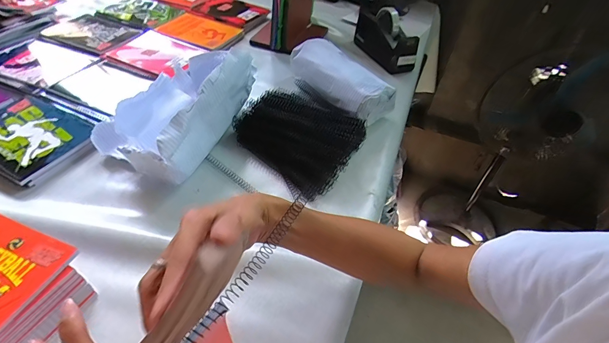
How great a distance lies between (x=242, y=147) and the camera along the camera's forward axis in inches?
24.36

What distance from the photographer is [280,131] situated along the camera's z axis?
0.596m

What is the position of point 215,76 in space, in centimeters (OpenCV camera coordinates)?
(-14.4, -15.4, 52.9)

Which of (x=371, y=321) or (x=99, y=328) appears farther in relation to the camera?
(x=371, y=321)

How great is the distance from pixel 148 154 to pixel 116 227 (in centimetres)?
11.2

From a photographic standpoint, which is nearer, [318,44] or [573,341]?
[573,341]

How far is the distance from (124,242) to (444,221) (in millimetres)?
1498

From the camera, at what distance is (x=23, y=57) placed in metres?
0.752

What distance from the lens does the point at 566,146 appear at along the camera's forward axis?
114.6 centimetres

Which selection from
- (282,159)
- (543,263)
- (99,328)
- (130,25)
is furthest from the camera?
(130,25)

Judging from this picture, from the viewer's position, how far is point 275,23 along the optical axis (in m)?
0.856

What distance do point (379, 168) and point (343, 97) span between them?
164mm

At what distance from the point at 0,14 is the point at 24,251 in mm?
769

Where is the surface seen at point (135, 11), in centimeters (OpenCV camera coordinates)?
(-51.1, -48.3, 99.0)

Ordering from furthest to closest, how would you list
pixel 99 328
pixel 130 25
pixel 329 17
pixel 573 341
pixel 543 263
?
pixel 329 17, pixel 130 25, pixel 99 328, pixel 543 263, pixel 573 341

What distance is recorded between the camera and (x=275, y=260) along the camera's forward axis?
45.7 cm

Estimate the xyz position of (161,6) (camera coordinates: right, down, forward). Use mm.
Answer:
(-439, -509, 1009)

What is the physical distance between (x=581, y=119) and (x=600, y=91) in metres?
0.132

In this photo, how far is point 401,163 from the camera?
112.7 centimetres

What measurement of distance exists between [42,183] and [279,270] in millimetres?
413

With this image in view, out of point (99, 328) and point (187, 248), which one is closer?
point (187, 248)

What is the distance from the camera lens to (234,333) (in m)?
0.392

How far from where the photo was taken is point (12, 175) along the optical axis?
0.510 metres
